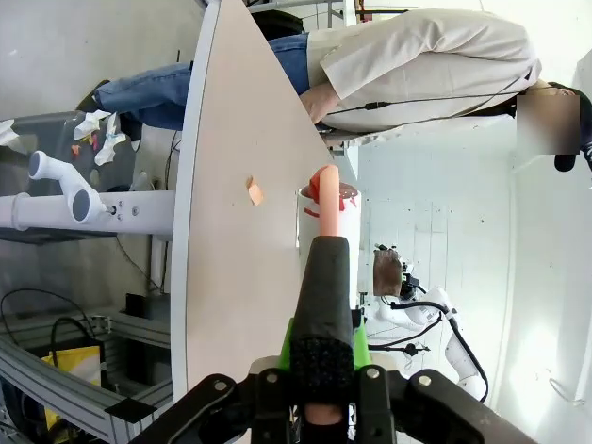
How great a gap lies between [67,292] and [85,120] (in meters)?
0.616

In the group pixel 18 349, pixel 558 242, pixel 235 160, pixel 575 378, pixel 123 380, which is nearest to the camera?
pixel 235 160

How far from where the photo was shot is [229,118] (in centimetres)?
32.5

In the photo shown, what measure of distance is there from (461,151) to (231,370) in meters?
4.037

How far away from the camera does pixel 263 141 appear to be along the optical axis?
0.422m

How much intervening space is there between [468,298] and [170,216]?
389.5 cm

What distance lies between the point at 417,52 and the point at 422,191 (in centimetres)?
333.9

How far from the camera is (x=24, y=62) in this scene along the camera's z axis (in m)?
0.695

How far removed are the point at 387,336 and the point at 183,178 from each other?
3140 millimetres

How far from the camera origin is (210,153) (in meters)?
0.294

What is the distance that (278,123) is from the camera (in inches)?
18.92

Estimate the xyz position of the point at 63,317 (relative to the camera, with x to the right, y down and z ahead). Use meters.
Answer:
(-0.673, 0.274, 0.806)

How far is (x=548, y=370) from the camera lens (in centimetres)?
219.5

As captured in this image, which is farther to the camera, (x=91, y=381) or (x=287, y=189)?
(x=91, y=381)

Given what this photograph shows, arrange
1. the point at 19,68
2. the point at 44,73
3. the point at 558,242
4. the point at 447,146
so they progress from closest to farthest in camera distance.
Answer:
the point at 19,68 → the point at 44,73 → the point at 558,242 → the point at 447,146

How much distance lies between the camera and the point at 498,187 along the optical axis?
11.502 ft

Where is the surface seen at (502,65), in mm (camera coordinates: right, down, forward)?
(519, -394, 688)

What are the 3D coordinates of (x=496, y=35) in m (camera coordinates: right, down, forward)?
(0.478, -0.448, 0.635)

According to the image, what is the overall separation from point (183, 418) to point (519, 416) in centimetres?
381.4

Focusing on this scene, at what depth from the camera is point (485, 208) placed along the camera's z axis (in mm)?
3545

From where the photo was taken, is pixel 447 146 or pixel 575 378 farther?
pixel 447 146

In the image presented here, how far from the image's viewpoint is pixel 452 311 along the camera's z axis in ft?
4.141

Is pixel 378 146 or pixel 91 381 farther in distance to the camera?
pixel 378 146
